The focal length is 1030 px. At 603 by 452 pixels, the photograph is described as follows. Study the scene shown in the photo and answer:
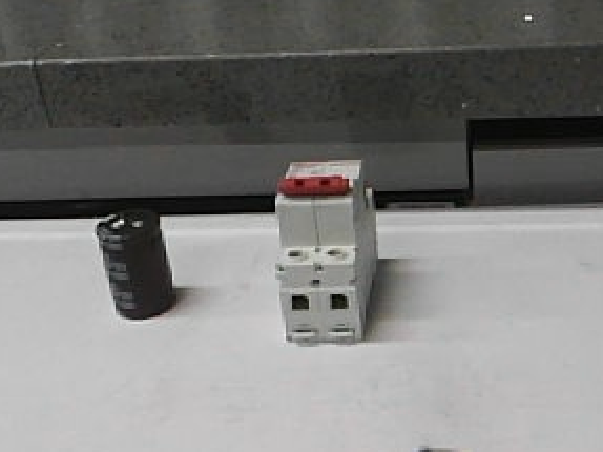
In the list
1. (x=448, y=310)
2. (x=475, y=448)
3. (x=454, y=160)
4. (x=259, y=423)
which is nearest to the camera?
(x=475, y=448)

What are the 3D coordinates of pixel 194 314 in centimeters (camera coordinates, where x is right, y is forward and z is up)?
(-5.2, 51.0, -4.3)

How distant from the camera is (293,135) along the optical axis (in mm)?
578

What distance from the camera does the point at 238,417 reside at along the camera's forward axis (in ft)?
1.416

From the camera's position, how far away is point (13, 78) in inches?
22.94

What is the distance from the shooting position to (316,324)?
18.49 inches

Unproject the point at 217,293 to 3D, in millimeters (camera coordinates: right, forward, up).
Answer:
(-42, 526, -34)

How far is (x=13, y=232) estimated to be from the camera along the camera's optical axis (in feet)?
2.015

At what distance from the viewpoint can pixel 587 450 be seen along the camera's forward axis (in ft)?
1.256

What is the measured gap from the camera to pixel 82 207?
0.628m

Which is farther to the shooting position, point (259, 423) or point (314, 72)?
point (314, 72)

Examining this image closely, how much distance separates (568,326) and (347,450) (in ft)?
0.412

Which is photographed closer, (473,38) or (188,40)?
(473,38)

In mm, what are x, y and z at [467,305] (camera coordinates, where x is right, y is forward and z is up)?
(79, 486, -38)

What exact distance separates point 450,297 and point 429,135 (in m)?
0.117

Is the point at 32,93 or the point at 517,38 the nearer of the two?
the point at 517,38

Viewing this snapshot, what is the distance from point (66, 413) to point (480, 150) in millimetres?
265

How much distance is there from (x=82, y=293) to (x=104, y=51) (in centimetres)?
13.5

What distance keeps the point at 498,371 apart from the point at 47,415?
0.192 metres

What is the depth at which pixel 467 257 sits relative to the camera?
529 mm

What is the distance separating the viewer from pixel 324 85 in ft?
1.816

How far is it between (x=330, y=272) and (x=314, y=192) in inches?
1.42

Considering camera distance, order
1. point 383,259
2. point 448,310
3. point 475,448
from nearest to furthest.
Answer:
point 475,448, point 448,310, point 383,259
